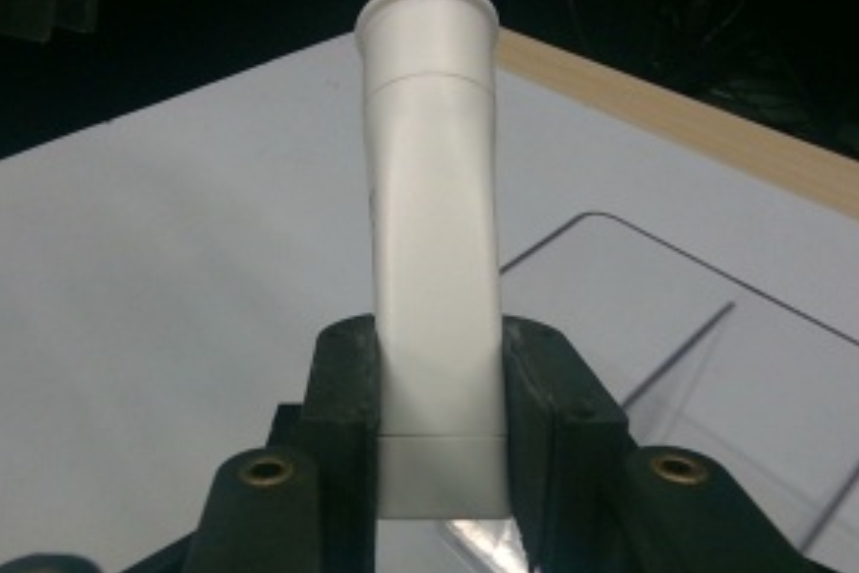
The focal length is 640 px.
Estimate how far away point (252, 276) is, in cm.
31.2
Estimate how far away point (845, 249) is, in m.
0.312
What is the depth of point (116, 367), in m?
0.273
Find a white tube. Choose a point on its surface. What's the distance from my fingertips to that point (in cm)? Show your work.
Where the fingertips would meet: at (430, 370), depth ~ 11.2 cm
White tube: at (426, 31), depth ~ 9.1 cm
Ahead = object depth - fingertip depth = 9.1 - 11.2 = -2.1 cm
Right of the fingertips ~ -0.2 cm
Down from the fingertips ~ -4.9 cm
Distance = sqrt(ahead**2 + right**2 + down**2) = sqrt((-2.1)**2 + (-0.2)**2 + (-4.9)**2) = 5.3 cm
